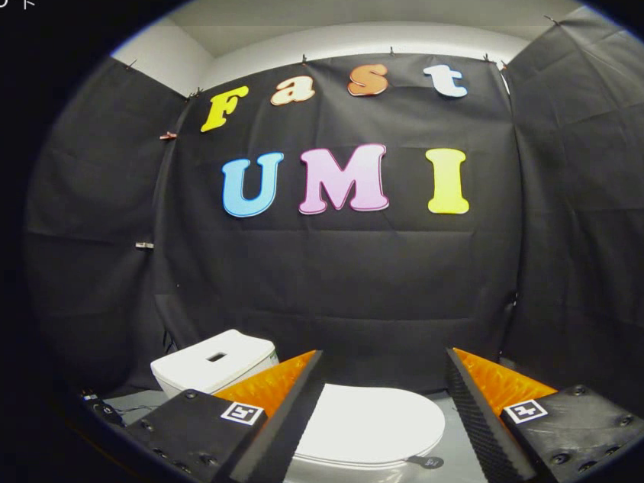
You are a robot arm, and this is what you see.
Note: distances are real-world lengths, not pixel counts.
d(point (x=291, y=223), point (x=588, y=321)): 123.6 cm
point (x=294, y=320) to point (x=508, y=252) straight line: 100.9 cm
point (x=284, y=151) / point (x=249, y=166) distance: 19.6 cm
